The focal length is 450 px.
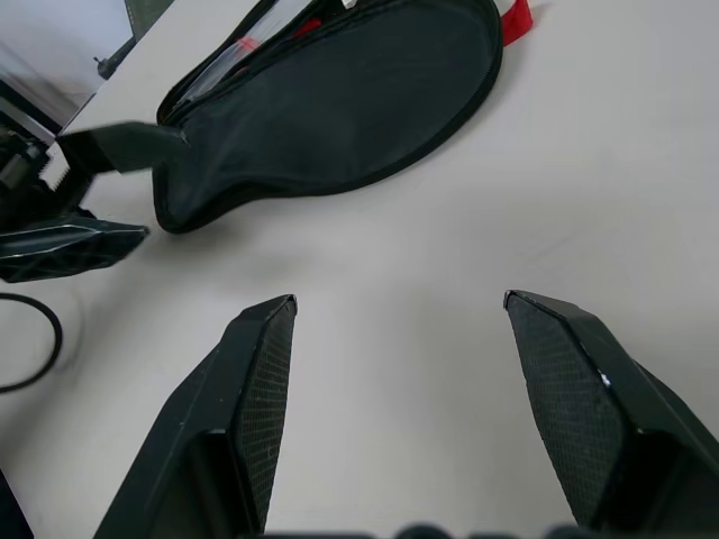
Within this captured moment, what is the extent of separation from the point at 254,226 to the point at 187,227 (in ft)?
0.198

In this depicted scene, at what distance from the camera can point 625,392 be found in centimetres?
6.3

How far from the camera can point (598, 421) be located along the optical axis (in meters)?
0.066

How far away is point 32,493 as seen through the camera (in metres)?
0.251

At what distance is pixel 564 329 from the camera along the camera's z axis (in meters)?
0.075

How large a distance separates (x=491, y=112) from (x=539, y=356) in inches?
6.98

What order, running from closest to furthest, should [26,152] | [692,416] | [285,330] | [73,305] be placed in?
[692,416], [285,330], [26,152], [73,305]

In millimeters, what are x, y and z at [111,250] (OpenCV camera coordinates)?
(-106, -8, 193)

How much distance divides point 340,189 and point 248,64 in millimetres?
187

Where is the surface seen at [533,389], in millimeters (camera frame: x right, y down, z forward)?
(37, 25, 91)

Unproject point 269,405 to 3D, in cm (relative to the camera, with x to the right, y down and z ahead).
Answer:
(-1.5, 2.4, 7.6)

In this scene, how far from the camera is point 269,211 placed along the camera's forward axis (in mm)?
276

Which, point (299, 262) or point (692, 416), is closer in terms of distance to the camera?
point (692, 416)

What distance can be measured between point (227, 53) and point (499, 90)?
0.912ft

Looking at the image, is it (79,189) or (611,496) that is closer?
(611,496)

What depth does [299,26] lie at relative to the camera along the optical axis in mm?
356

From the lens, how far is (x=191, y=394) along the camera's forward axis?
0.066 m

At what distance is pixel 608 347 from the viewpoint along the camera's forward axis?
0.071 metres

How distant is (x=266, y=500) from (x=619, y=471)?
0.054 m

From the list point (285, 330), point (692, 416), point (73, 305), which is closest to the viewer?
point (692, 416)

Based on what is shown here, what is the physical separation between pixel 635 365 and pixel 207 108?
0.379 metres

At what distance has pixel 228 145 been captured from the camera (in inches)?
12.59
